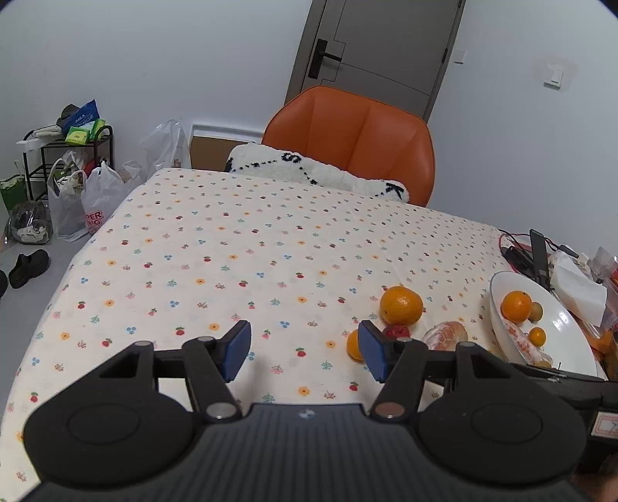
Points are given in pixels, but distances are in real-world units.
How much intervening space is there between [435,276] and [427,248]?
67 millimetres

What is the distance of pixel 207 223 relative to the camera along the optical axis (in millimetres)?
301

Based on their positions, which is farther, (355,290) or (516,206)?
(516,206)

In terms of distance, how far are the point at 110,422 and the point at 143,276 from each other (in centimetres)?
19.6

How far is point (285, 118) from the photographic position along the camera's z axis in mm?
711

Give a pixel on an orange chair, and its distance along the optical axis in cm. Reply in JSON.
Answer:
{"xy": [353, 139], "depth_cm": 75.8}

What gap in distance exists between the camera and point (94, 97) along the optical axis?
1.13m

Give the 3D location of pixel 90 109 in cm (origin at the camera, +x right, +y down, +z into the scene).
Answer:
(-122.2, -84.4, 111.2)

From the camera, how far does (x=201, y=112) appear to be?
136.3cm

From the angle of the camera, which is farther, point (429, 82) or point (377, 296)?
point (429, 82)

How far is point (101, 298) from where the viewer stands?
0.18 meters

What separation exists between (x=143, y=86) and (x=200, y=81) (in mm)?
332

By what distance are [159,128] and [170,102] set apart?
0.27 metres

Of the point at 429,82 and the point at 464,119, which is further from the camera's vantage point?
the point at 429,82

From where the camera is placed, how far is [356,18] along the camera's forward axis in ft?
3.70

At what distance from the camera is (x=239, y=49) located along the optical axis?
3.883 ft

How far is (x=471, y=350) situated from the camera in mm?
85

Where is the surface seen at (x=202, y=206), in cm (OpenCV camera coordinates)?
(-12.5, -6.2, 32.7)
